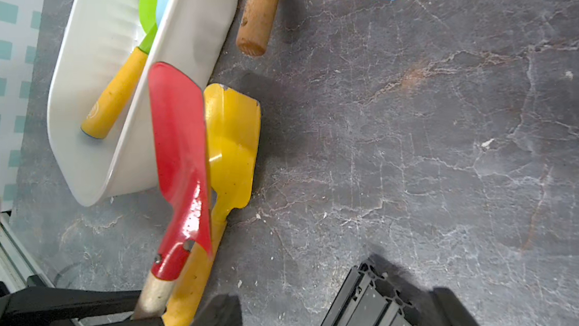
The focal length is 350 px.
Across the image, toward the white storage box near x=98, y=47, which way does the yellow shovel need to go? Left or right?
left
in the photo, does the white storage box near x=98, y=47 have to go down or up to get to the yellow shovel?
down
